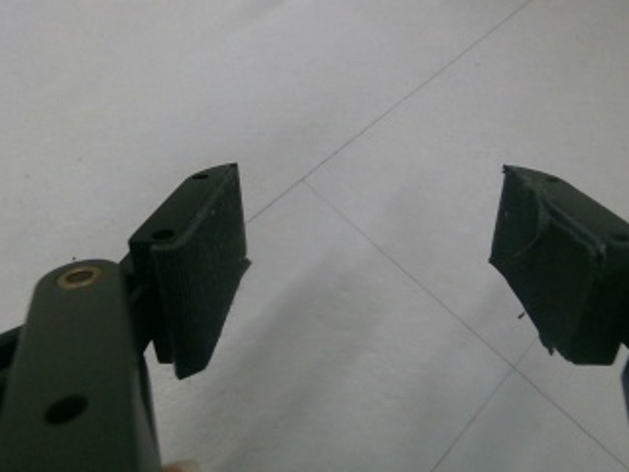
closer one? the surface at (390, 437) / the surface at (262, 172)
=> surface at (390, 437)
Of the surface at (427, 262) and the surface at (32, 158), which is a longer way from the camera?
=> surface at (32, 158)
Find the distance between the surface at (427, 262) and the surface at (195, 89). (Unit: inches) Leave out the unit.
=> 4.6
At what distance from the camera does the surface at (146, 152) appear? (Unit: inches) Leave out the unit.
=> 6.4
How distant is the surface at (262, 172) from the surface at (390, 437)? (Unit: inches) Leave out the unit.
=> 3.8
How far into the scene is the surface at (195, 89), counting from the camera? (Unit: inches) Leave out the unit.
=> 6.9
